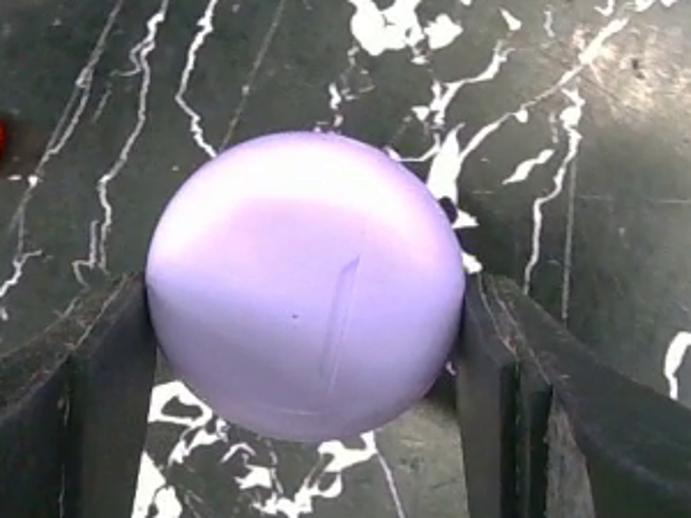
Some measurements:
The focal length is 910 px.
depth from camera for the spot at pixel [482, 433]
Tell me briefly.
Approximately 13.7 centimeters.
Please tell me the depth of the spot at pixel [342, 357] as seen from the camera. Tell me briefly.
13.6 centimeters or so.
The spot at pixel [162, 95] vs the spot at pixel [560, 505]: how much deeper into the scene is the first? Tell me briefly.
12.9 centimeters, approximately.
